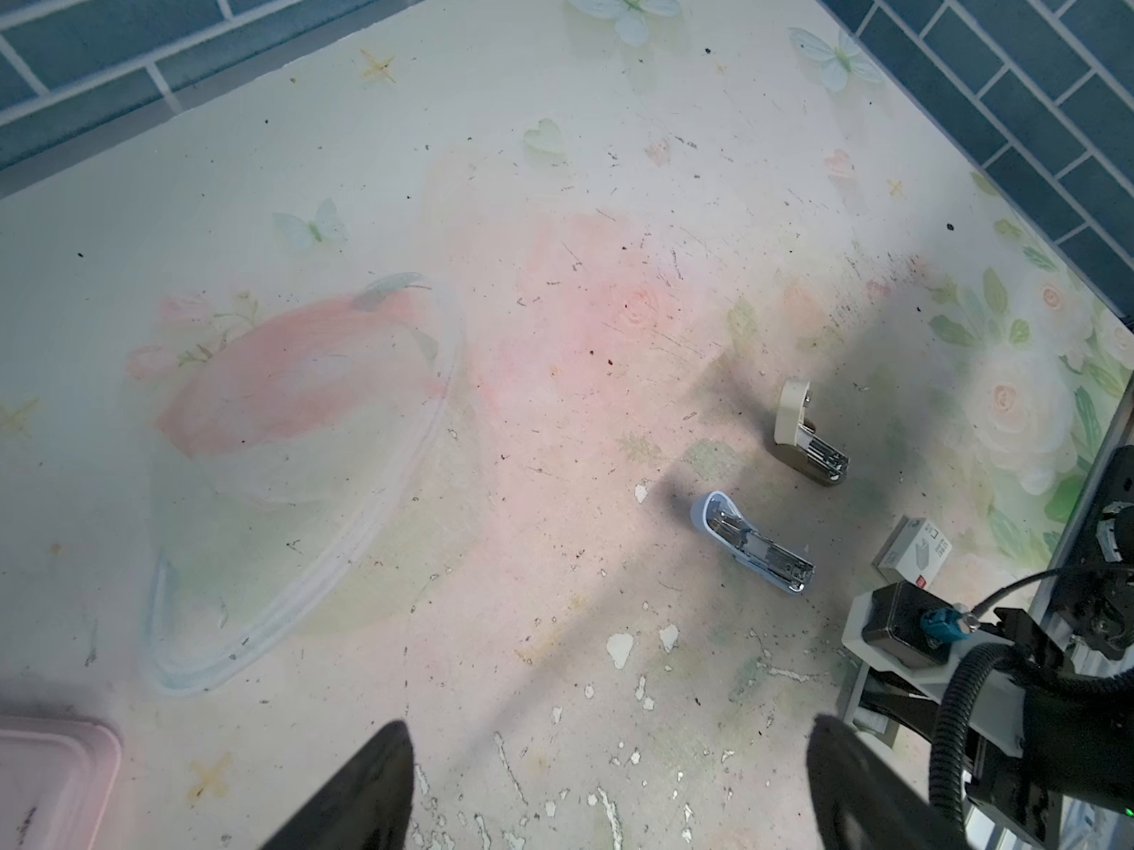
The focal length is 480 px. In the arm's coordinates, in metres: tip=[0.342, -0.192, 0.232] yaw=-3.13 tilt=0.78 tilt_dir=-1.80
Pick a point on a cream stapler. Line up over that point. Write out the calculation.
Cream stapler: at (808, 433)
Going straight down, the gripper lands at: (520, 654)
Error right in the picture ≈ 0.208 m
Error up in the picture ≈ 0.144 m
Picture right, in the arm's axes = (cos(yaw), sin(yaw)) = (cos(-3.13), sin(-3.13)) = (-1.000, -0.012)
Picture up, in the arm's axes = (-sin(yaw), cos(yaw)) = (0.012, -1.000)
Move = error right × picture right + error up × picture up = 0.208 × (-1.000, -0.012) + 0.144 × (0.012, -1.000) = (-0.206, -0.146) m
New position = tip + move = (0.342, -0.192) + (-0.206, -0.146) = (0.136, -0.338) m
Length of the move = √((-0.206)² + (-0.146)²) = 0.252 m
Lined up before moving (within 0.02 m)? 0.252 ≥ 0.02, so no
